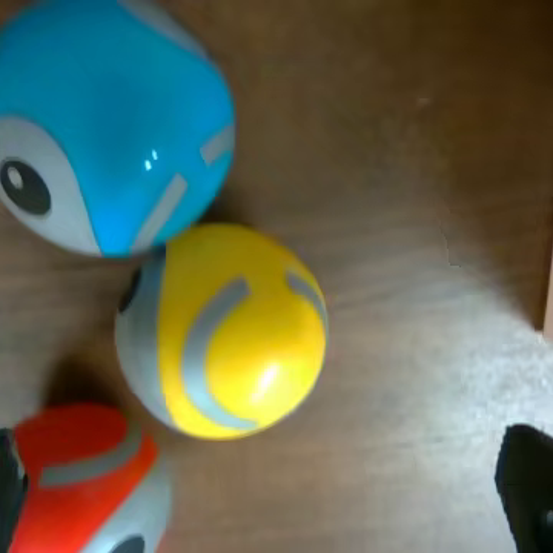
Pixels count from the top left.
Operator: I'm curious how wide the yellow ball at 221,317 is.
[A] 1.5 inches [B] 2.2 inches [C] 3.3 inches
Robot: [B] 2.2 inches
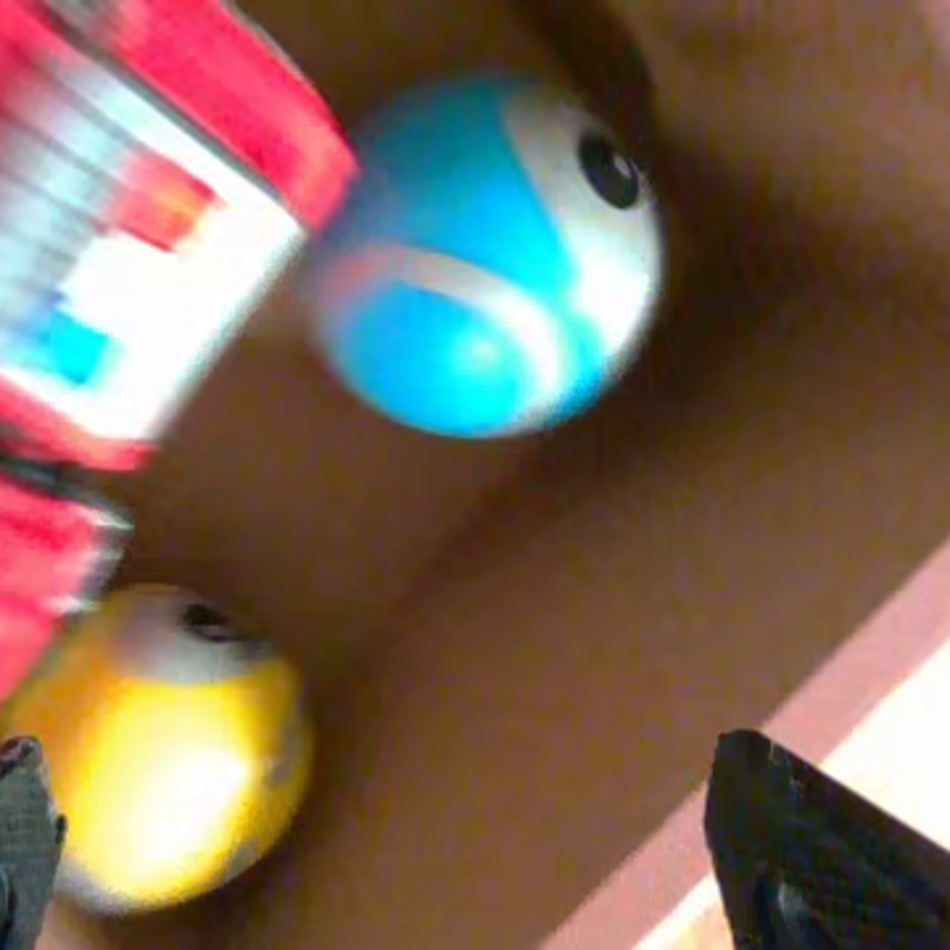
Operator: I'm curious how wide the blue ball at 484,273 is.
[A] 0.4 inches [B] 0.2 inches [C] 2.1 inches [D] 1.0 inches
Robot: [C] 2.1 inches
